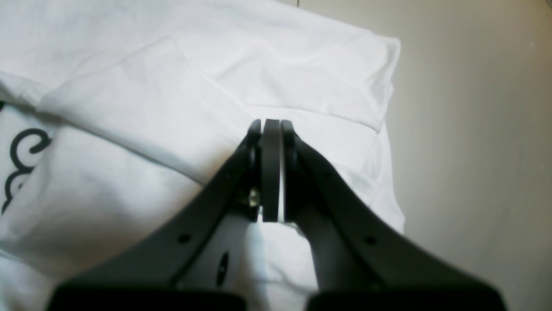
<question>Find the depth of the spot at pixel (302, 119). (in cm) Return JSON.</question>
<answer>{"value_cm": 17}</answer>
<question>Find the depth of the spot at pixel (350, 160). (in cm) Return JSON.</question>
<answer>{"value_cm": 19}</answer>
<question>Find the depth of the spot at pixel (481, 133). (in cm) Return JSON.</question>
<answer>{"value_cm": 27}</answer>
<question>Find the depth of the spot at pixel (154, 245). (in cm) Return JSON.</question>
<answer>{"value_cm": 6}</answer>
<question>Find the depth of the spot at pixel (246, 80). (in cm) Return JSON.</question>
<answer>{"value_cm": 16}</answer>
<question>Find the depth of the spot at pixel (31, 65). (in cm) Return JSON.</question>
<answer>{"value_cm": 11}</answer>
